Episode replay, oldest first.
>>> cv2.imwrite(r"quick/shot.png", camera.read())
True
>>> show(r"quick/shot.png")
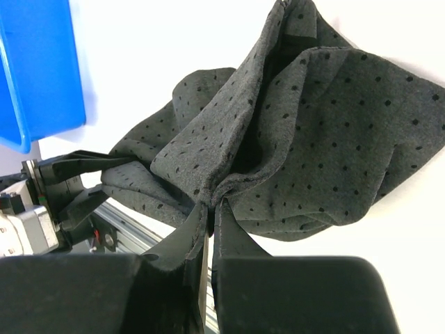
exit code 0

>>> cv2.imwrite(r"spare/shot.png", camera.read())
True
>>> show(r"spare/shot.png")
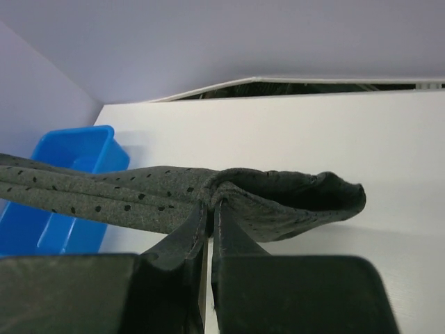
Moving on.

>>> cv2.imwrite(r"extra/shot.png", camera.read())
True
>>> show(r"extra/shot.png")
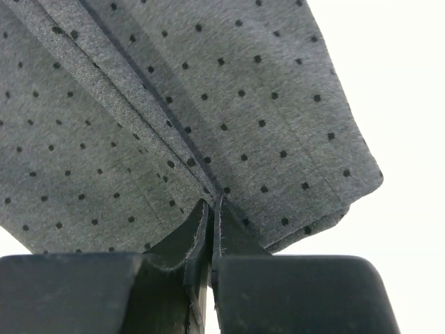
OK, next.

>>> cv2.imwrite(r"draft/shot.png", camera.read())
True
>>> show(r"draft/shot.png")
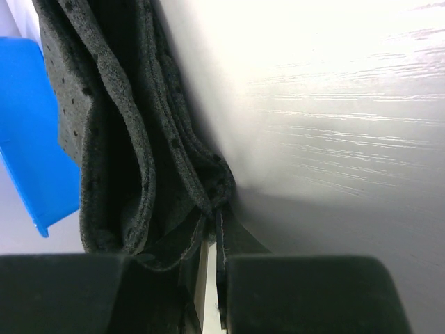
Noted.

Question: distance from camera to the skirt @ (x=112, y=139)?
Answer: approximately 14cm

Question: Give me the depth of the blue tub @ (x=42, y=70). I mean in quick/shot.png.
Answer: approximately 47cm

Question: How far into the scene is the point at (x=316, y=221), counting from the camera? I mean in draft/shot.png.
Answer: approximately 10cm

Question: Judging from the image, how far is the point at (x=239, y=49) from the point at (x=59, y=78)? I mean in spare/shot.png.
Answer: approximately 67cm

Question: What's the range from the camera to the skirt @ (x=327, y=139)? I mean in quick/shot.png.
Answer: approximately 25cm

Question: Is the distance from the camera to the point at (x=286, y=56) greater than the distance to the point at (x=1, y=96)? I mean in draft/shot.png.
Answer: no

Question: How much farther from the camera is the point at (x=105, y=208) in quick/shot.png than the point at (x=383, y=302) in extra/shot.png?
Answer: 58cm

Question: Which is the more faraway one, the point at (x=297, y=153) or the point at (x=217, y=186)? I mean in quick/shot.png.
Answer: the point at (x=297, y=153)

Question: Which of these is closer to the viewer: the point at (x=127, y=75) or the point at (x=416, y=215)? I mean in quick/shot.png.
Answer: the point at (x=416, y=215)

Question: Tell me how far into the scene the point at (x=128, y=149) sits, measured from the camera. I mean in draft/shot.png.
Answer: approximately 15cm

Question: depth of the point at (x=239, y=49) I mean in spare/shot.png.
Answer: approximately 68cm

